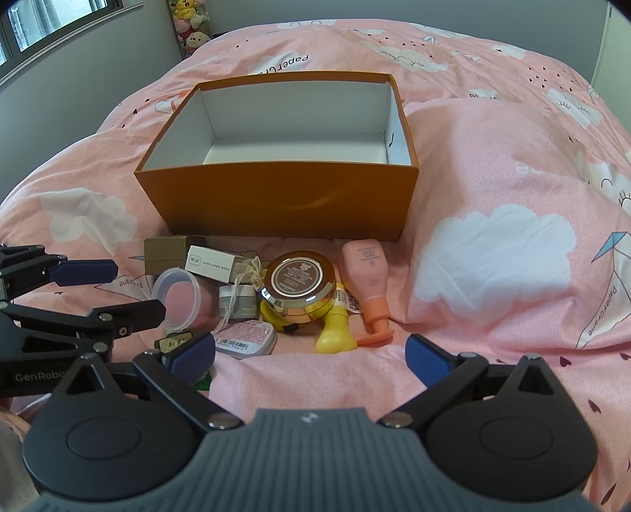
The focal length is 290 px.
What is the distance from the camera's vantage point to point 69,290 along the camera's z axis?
0.785 feet

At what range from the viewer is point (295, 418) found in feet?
0.19

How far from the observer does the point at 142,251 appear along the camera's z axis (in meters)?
0.33

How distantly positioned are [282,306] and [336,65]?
0.56 m

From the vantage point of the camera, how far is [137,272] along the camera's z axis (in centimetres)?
31.8

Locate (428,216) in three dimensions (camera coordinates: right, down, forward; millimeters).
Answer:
(119, -50, 284)

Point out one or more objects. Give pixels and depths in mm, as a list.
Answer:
- orange box (276, 197): 293 mm
- gold compact (301, 290): 280 mm

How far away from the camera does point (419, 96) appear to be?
49.7 centimetres

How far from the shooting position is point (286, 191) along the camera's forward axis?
284 millimetres

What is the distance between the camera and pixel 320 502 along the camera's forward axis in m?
0.04

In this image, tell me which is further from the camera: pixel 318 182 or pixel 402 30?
pixel 402 30

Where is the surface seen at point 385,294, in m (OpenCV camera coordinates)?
(0.074, 0.029, 0.289)

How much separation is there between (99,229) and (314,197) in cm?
28.1

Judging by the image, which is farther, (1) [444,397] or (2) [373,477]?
(1) [444,397]

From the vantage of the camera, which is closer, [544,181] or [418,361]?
[418,361]

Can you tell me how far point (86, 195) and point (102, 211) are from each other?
0.04 metres

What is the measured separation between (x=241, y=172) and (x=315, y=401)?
211 mm

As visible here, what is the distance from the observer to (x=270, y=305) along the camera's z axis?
28.4cm
